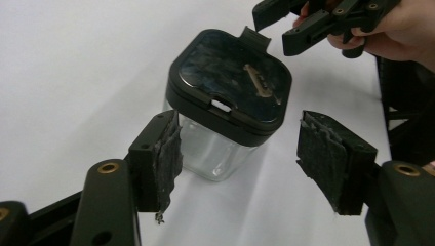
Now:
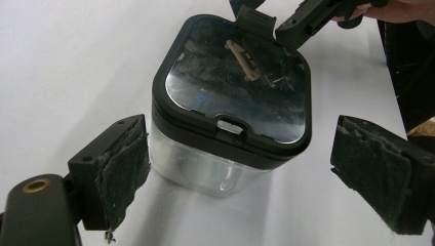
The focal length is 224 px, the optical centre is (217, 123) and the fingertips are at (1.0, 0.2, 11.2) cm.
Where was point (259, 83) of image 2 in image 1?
[248, 79]
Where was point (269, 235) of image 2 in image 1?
[248, 221]
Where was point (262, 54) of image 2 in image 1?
[255, 62]
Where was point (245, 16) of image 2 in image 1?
[247, 35]
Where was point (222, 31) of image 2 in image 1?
[226, 42]
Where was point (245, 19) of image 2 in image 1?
[246, 37]
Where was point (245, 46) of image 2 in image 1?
[243, 55]
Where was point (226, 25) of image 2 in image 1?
[230, 38]
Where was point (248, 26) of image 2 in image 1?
[248, 41]
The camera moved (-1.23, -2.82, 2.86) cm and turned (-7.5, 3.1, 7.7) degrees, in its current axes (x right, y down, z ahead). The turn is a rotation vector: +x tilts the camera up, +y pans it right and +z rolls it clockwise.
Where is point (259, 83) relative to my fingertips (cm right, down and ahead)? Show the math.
In image 1: (248, 79)
Lens distortion: small
Without the rotation = (248, 79) rotated by (7.5, -3.1, -7.7) degrees = (228, 45)
Parallax in y = 45 - 83 = -38 px
Pixels from centre = 45 - 123 = -78 px
Depth = (focal length * move down - pixels from centre * move ahead) / parallax = (224 * (-2.82) - (-78) * 2.86) / (-38) = (-631.68 - (-223.08)) / (-38) = -408.6 / (-38) = 10.8 cm
Right of the camera = (x - centre x) * depth / focal length = (259 - 217) * 10.8 / 224 = 2.0 cm
Down from the camera = (y - centre y) * depth / focal length = (83 - 123) * 10.8 / 224 = -1.9 cm
From the fingertips = (right, down, depth) - fingertips = (2.0, -1.9, 10.8) - (1.0, 0.2, 11.2) = (1.0, -2.1, -0.4) cm
Between the fingers? no
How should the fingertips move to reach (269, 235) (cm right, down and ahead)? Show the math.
In image 1: (248, 221)
Lens distortion: small
Without the rotation = (248, 221) rotated by (7.5, -3.1, -7.7) degrees = (245, 183)
Parallax in y = 183 - 235 = -52 px
Pixels from centre = 183 - 123 = 60 px
Depth = (focal length * move down - pixels from centre * move ahead) / parallax = (224 * (-2.82) - 60 * 2.86) / (-52) = (-631.68 - 171.6) / (-52) = -803.28 / (-52) = 15.4 cm
Right of the camera = (x - centre x) * depth / focal length = (269 - 217) * 15.4 / 224 = 3.6 cm
Down from the camera = (y - centre y) * depth / focal length = (235 - 123) * 15.4 / 224 = 7.7 cm
From the fingertips = (right, down, depth) - fingertips = (3.6, 7.7, 15.4) - (1.0, 0.2, 11.2) = (2.6, 7.5, 4.2) cm
Between the fingers? no
